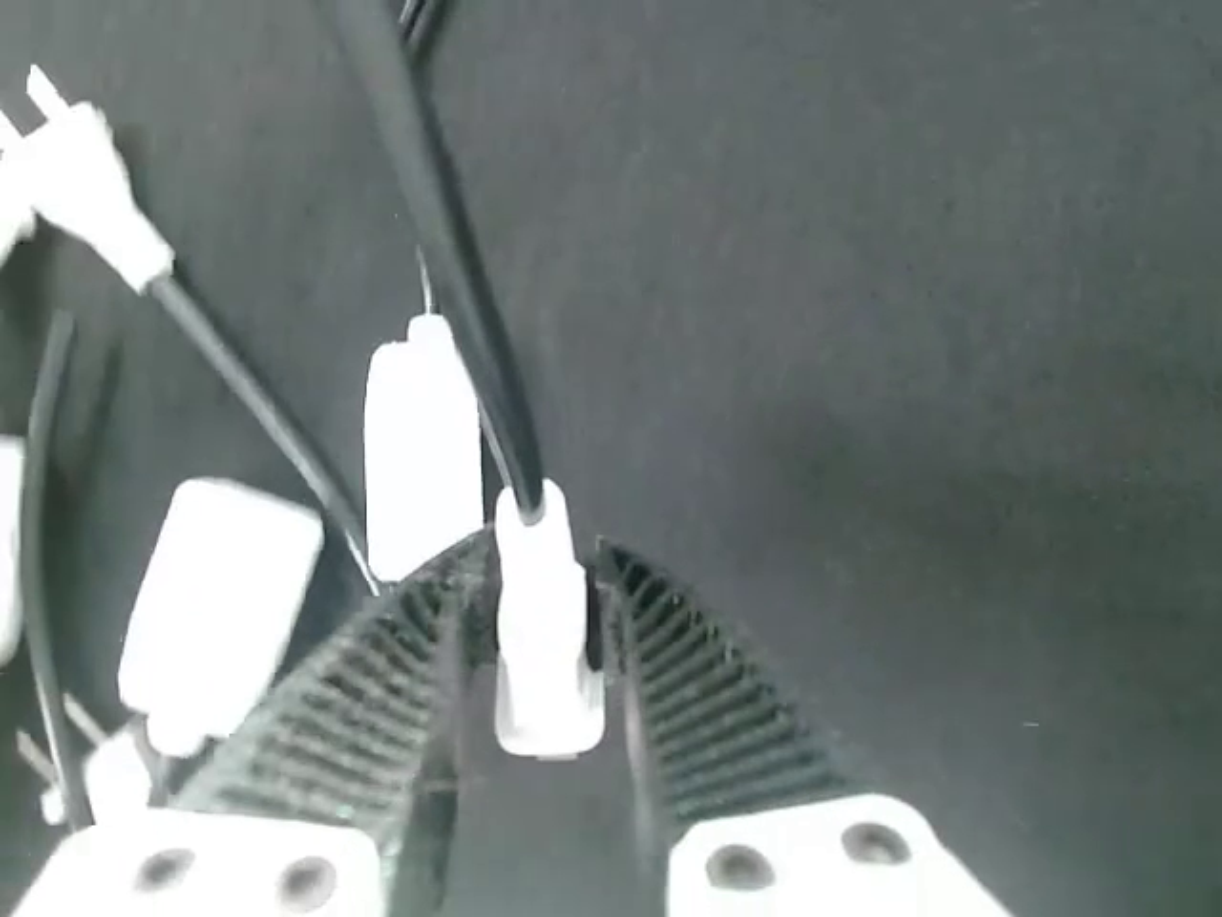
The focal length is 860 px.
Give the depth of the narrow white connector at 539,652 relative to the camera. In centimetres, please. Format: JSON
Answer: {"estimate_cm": 12.0}
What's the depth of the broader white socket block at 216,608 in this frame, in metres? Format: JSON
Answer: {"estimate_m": 0.187}
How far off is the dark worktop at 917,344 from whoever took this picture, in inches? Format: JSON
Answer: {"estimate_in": 8.1}
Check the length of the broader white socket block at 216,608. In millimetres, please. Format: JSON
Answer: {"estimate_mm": 61}
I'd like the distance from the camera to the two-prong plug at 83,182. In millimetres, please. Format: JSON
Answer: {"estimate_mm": 199}
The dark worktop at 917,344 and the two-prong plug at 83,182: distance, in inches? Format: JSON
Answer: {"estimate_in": 7.8}
